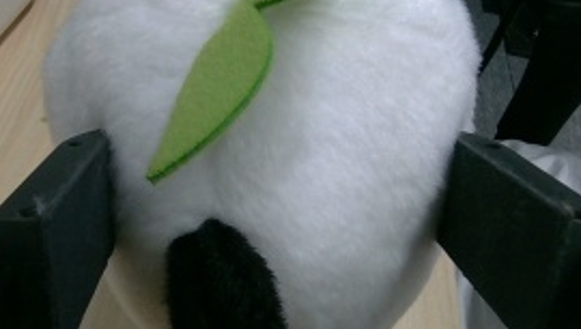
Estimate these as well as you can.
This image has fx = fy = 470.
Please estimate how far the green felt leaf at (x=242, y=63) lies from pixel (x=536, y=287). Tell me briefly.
Around 5.8 cm.

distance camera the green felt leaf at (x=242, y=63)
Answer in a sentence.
It's about 7.7 cm away.

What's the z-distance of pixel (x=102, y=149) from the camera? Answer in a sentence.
The camera is 8.6 cm from pixel (x=102, y=149).

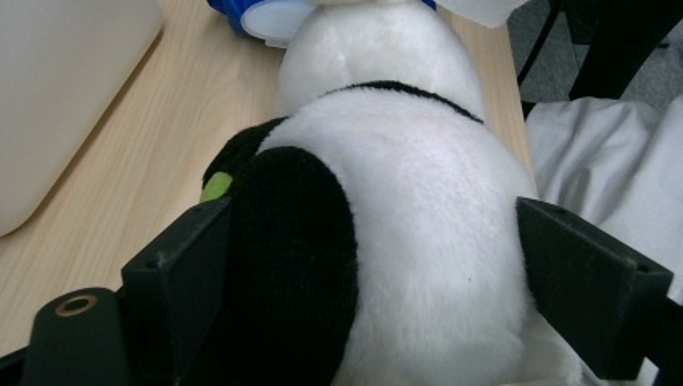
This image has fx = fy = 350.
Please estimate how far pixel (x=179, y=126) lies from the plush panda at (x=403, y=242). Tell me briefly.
Around 25.7 cm.

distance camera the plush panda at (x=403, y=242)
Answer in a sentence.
It's about 8.0 cm away.

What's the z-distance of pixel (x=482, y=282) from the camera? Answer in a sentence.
The camera is 8.1 cm from pixel (x=482, y=282).

